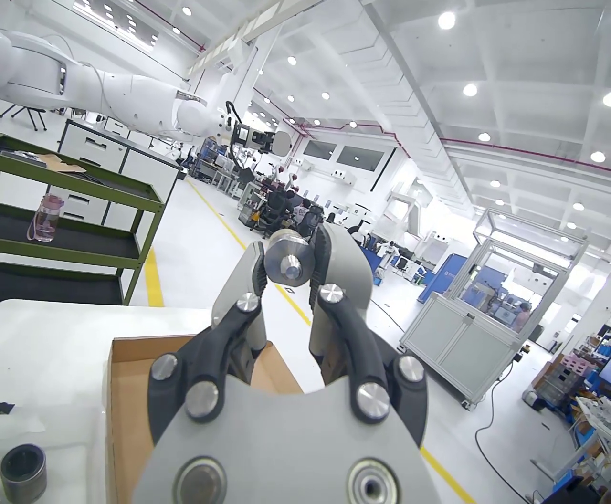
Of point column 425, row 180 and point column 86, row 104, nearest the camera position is point column 86, row 104.
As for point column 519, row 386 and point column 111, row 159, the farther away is point column 519, row 386.
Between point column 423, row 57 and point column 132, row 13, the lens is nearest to point column 423, row 57.
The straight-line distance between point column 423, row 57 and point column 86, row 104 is 4.15 m.
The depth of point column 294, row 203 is 4.25 m.
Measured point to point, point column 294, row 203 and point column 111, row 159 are 3.05 m apart.
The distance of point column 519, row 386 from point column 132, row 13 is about 10.35 m.
